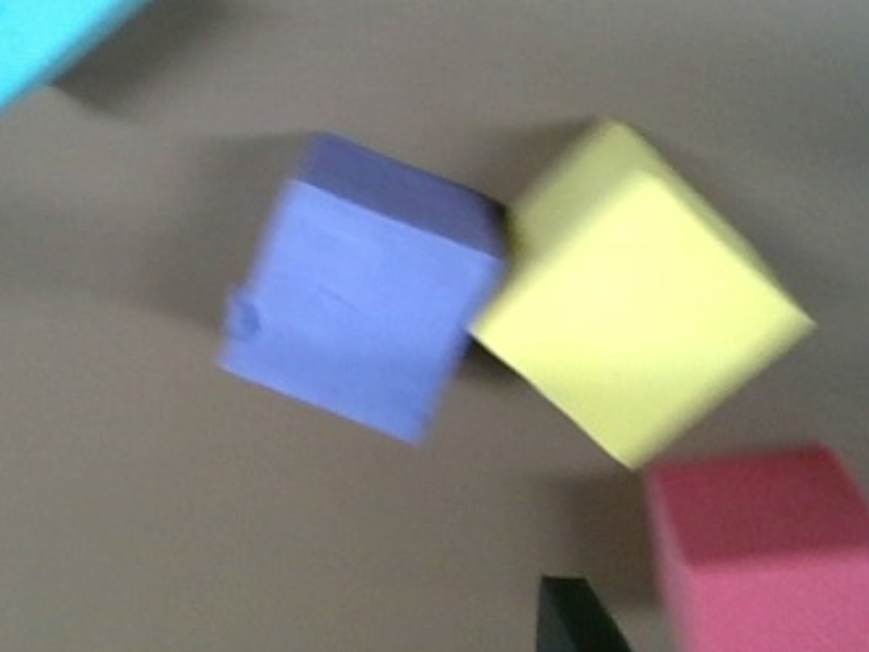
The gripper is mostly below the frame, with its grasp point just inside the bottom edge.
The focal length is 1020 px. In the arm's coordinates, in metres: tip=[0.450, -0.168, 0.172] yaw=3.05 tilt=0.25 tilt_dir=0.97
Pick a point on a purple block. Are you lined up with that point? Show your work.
Purple block: at (380, 263)
Going straight down, the gripper lands at: (321, 330)
Error right in the picture ~ 0.017 m
Error up in the picture ~ 0.020 m
Picture right, in the arm's axes = (cos(yaw), sin(yaw)) = (cos(3.05), sin(3.05)) = (-0.996, 0.091)
Picture up, in the arm's axes = (-sin(yaw), cos(yaw)) = (-0.091, -0.996)
Move = error right * picture right + error up * picture up = 0.017 * (-0.996, 0.091) + 0.020 * (-0.091, -0.996) = (-0.019, -0.018) m
Target = tip + move = (0.450, -0.168) + (-0.019, -0.018) = (0.431, -0.186) m
Length of the move = sqrt((-0.019)**2 + (-0.018)**2) = 0.026 m
Lined up (within 0.02 m)? 0.026 >= 0.02, so no
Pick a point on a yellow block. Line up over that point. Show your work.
Yellow block: at (637, 310)
Going straight down, the gripper lands at: (321, 330)
Error right in the picture ~ 0.086 m
Error up in the picture ~ 0.007 m
Picture right, in the arm's axes = (cos(yaw), sin(yaw)) = (cos(3.05), sin(3.05)) = (-0.996, 0.091)
Picture up, in the arm's axes = (-sin(yaw), cos(yaw)) = (-0.091, -0.996)
Move = error right * picture right + error up * picture up = 0.086 * (-0.996, 0.091) + 0.007 * (-0.091, -0.996) = (-0.086, 0.001) m
Target = tip + move = (0.450, -0.168) + (-0.086, 0.001) = (0.364, -0.167) m
Length of the move = sqrt((-0.086)**2 + 0.001**2) = 0.086 m
Lined up to begin with (within 0.02 m)? 0.086 >= 0.02, so no
